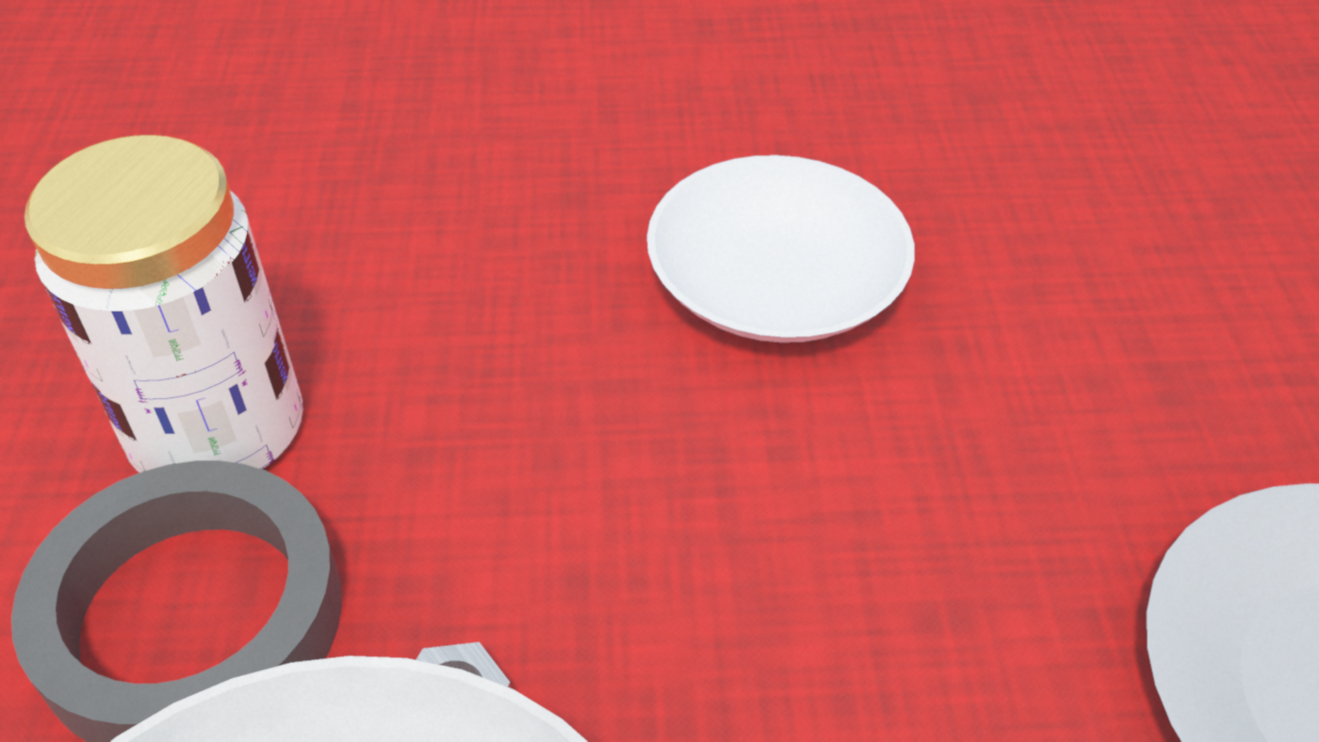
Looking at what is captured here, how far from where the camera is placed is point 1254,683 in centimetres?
43.6

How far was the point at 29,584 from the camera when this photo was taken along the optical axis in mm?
434

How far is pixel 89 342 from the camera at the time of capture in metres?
0.428

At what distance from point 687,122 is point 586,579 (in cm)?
27.1

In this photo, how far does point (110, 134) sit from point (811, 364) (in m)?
0.365

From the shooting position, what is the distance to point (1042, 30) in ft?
2.300

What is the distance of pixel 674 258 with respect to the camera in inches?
22.01

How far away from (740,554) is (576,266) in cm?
16.6

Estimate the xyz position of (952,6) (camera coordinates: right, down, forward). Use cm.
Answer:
(16.2, -20.3, 71.6)

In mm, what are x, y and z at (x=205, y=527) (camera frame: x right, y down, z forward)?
(-168, 58, 477)

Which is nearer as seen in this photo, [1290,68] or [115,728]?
[115,728]

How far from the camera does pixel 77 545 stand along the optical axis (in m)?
0.445

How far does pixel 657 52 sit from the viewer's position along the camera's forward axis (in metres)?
0.684

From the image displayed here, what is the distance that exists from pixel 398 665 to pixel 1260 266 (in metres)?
0.426

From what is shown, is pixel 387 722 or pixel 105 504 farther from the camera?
pixel 105 504

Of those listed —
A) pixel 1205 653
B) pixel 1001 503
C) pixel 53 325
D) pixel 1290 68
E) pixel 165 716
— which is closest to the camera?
pixel 165 716

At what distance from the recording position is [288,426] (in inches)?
19.46

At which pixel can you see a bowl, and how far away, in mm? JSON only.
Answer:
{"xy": [780, 248], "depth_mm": 578}
